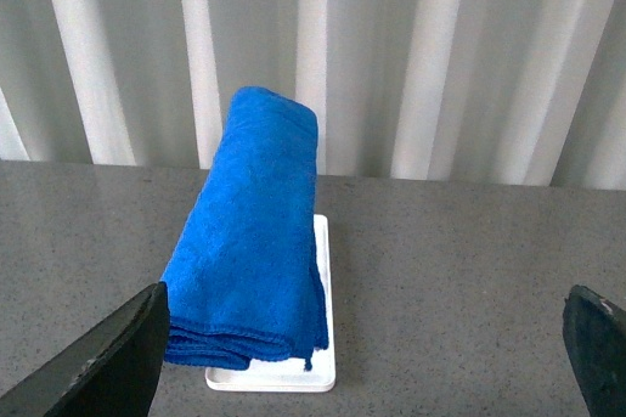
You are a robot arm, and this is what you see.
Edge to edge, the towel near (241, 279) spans 0.096 meters.
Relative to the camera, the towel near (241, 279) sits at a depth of 0.316 meters.
